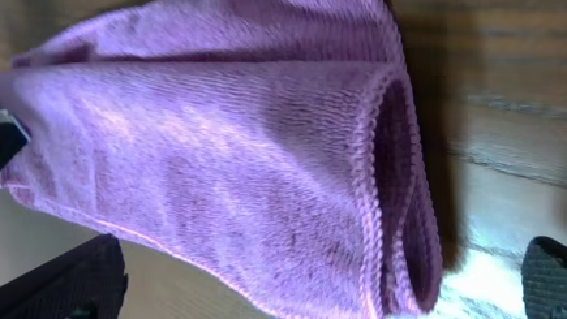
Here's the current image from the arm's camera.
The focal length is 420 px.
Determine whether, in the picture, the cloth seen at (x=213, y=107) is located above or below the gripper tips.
above

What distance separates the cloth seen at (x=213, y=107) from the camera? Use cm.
13.4 centimeters

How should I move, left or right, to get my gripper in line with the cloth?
left

